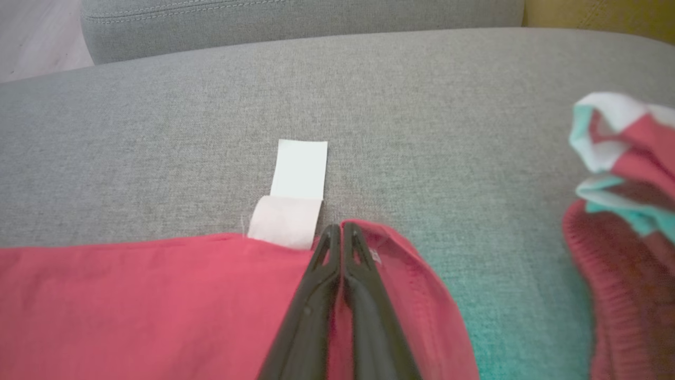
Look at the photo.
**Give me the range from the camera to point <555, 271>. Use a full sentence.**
Point <555, 271> sits 10.7 centimetres from the camera.

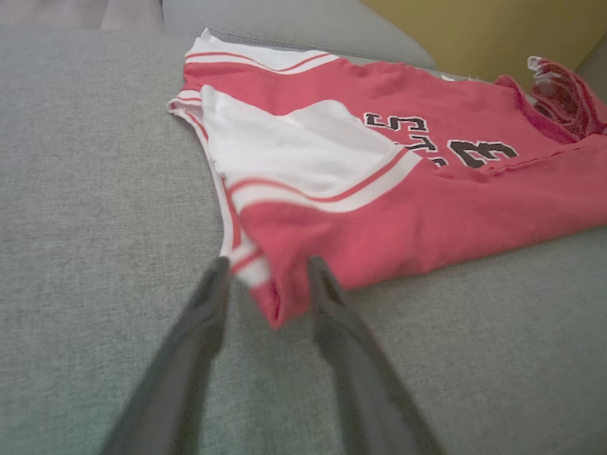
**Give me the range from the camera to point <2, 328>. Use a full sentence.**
Point <2, 328> sits 9.6 centimetres from the camera.

